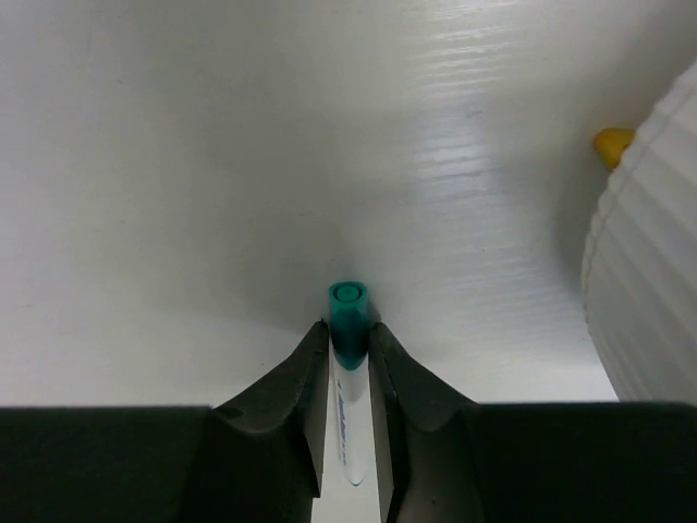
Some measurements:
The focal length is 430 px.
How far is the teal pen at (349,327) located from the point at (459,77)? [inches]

3.0in.

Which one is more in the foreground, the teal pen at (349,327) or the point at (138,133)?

The point at (138,133).

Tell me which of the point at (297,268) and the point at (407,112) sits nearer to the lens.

The point at (407,112).

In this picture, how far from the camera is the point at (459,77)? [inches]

3.8in.

